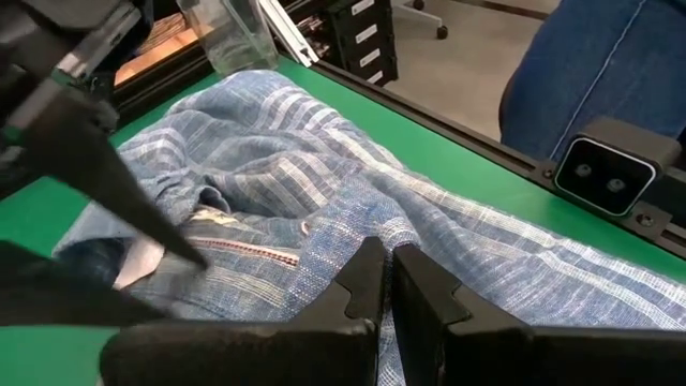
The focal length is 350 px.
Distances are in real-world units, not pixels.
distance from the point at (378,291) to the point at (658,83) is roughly 499mm
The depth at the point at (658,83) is 393mm.
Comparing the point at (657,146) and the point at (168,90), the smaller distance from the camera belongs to the point at (657,146).
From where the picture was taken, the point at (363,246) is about 100mm away.
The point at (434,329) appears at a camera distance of 63mm.
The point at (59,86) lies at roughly 114mm from the camera.
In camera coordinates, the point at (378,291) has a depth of 72mm.
